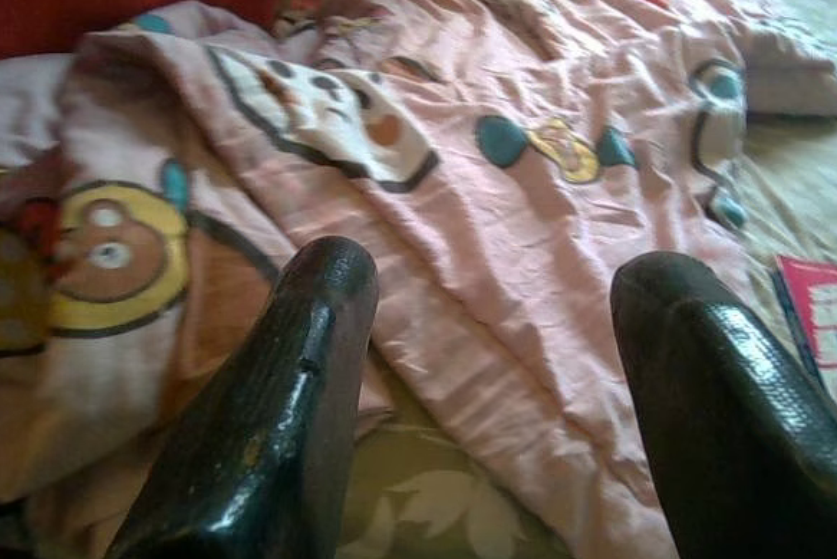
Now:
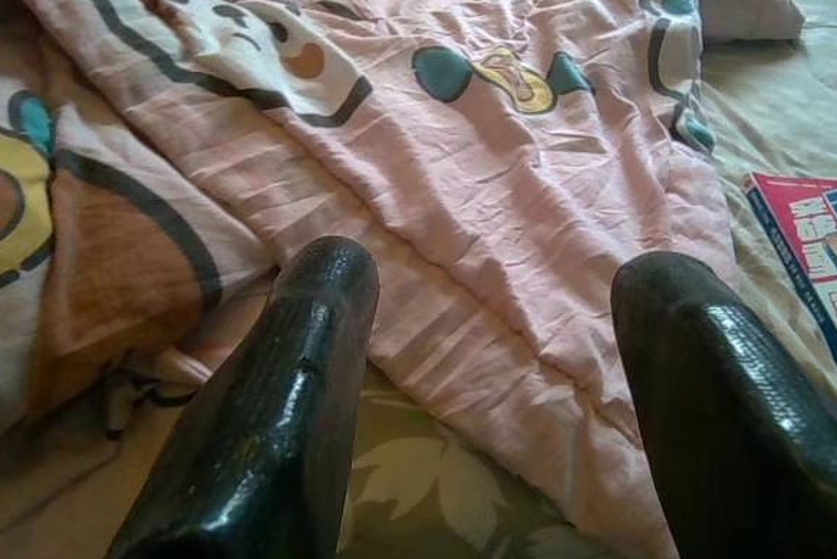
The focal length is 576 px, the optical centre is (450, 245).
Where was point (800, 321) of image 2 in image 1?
hidden
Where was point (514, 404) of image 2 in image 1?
[538, 453]
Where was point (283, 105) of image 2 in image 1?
[365, 176]
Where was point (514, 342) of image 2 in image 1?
[543, 399]
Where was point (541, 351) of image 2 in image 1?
[565, 409]
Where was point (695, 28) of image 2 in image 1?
[738, 112]
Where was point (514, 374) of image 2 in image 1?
[540, 426]
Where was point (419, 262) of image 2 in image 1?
[468, 320]
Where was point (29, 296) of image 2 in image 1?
[166, 332]
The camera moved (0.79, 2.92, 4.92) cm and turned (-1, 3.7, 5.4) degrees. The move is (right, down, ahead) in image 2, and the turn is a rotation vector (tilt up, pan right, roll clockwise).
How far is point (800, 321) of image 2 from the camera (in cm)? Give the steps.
In image 1: hidden, so can't triangulate
Depth by eye ≈ 32.1 cm
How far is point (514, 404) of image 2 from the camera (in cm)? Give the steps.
In image 1: (538, 453)
Lens distortion: small
Corrected for the turn = (538, 453) rotated by (1, -3.7, -5.4) degrees = (518, 433)
Parallax in y = 433 − 404 = 29 px
Pixels from centre = 433 − 245 = 188 px
Depth = (focal length × move down − pixels from centre × move ahead) / parallax = (576 × 2.92 − 188 × 4.92) / 29 = (1681.92 − 924.96) / 29 = 756.96 / 29 = 26.1 cm
